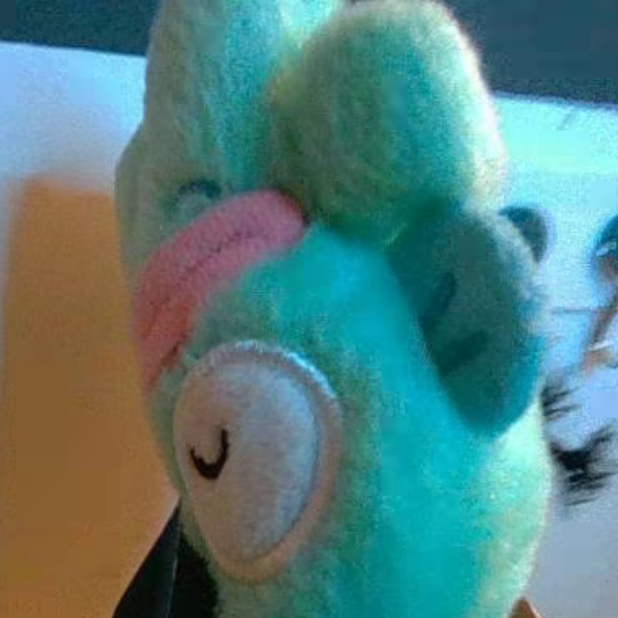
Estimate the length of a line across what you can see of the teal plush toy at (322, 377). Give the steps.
Actual size ≈ 3.8 cm
Endpoints: (151, 407), (542, 340)
Apparent size = √((542 - 151)² + (407 - 340)²) = 397 px
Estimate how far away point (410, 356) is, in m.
0.06
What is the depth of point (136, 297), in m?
0.07
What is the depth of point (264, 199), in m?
0.07
